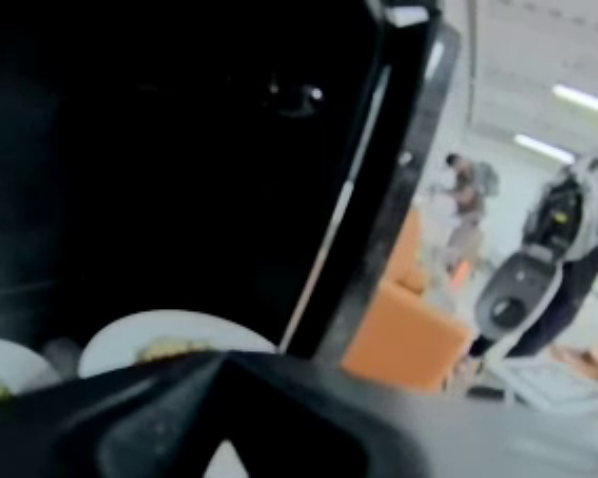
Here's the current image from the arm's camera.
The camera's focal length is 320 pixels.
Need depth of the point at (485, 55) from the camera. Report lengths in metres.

3.527

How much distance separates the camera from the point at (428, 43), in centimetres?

22.4

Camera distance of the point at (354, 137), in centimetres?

25.3

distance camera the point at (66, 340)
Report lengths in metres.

0.414

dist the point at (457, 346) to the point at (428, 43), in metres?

1.191

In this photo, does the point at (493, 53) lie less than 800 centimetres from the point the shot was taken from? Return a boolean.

True

